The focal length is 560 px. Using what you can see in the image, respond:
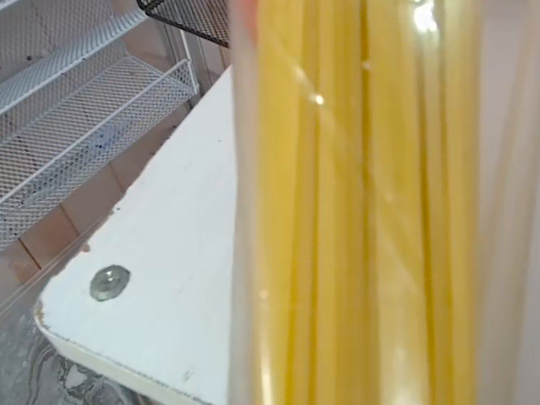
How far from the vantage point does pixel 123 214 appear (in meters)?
0.20

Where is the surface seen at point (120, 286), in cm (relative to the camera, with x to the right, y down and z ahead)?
(-4.5, 2.4, 18.6)

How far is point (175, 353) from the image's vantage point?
168mm

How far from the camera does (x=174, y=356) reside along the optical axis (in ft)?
0.55

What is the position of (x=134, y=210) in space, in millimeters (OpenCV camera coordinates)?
(-46, 2, 204)

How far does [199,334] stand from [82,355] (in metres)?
0.04

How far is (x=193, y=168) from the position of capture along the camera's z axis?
0.698 ft

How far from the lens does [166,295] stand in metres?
0.18

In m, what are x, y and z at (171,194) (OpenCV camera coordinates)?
(-0.034, -0.004, 0.206)

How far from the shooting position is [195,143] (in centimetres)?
22.0

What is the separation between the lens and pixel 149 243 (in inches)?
7.65

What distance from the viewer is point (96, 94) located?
61.4 centimetres

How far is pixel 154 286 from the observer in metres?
0.18
